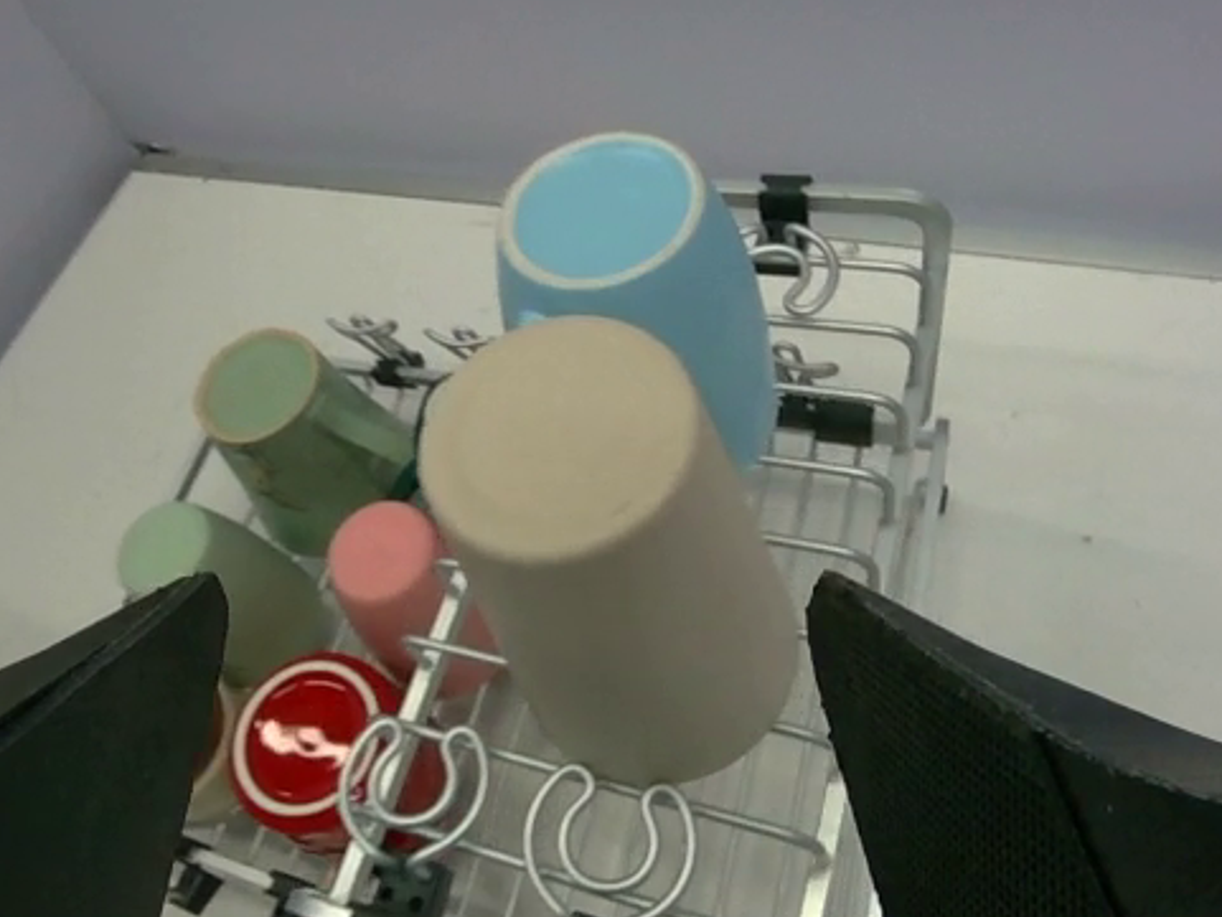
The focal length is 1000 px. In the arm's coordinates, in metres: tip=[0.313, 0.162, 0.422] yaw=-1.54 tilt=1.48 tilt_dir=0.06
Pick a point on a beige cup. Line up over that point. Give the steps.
Beige cup: at (613, 542)
Going straight down, the gripper lands at: (679, 822)
Offset right in the picture ~ 0.009 m, ignoring height (the point only appears left of the landing spot because of the viewpoint)
Offset up in the picture ~ 0.023 m
Picture right, in the arm's axes = (cos(yaw), sin(yaw)) = (cos(-1.54), sin(-1.54)) = (0.031, -1.000)
Picture up, in the arm's axes = (-sin(yaw), cos(yaw)) = (1.000, 0.031)
Move = offset right * picture right + offset up * picture up = 0.009 * (0.031, -1.000) + 0.023 * (1.000, 0.031) = (0.023, -0.008) m
Target = tip + move = (0.313, 0.162) + (0.023, -0.008) = (0.336, 0.154) m
Length of the move = sqrt(0.023**2 + (-0.008)**2) = 0.024 m
Lined up already (within 0.02 m)? 0.024 >= 0.02, so no
